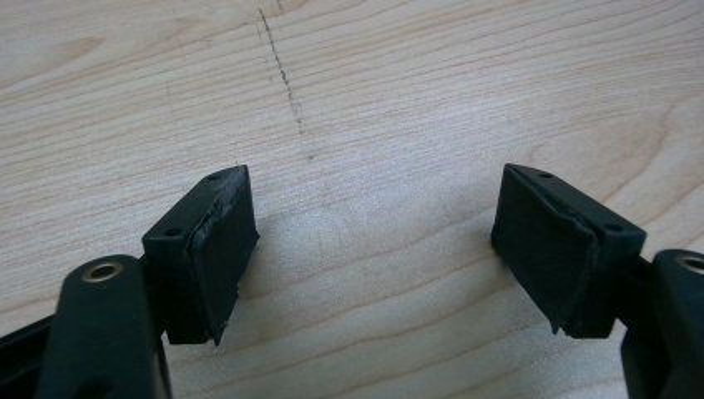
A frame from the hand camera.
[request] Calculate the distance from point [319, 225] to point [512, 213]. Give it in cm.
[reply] About 5.5 cm apart.
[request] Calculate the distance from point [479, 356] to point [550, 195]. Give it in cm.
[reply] About 4.8 cm apart.
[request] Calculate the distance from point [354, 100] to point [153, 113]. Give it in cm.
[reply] About 7.3 cm apart.
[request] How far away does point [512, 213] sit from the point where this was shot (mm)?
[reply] Somewhere near 89 mm.
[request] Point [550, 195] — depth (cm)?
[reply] Approximately 7.8 cm.
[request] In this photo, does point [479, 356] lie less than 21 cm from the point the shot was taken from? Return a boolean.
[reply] true
